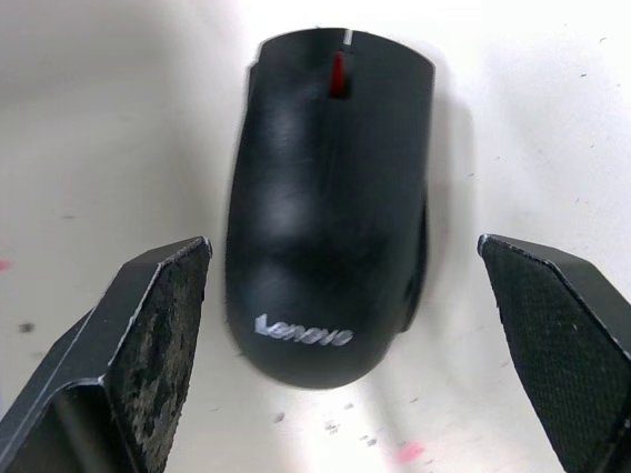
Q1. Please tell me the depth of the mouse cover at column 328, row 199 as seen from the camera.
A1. roughly 0.119 m

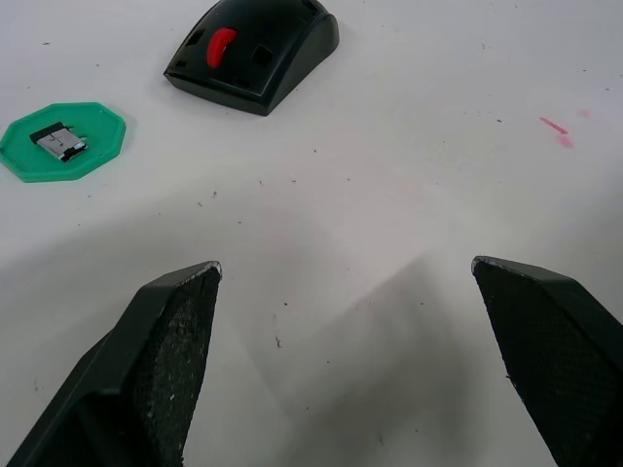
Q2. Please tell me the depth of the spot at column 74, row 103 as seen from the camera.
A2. roughly 0.170 m

